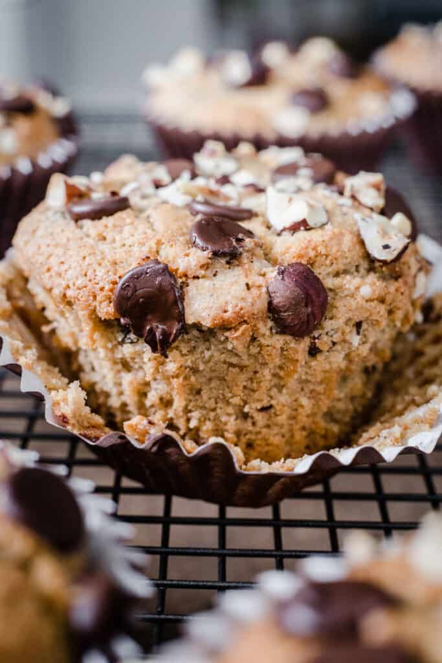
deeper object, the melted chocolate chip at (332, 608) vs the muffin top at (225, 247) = the muffin top
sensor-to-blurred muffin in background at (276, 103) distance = 303mm
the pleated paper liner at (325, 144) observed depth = 300mm
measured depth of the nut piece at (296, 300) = 183mm
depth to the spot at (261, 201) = 204mm
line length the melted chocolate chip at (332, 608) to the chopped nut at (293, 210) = 80mm
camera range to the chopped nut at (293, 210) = 196mm
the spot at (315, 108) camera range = 300mm
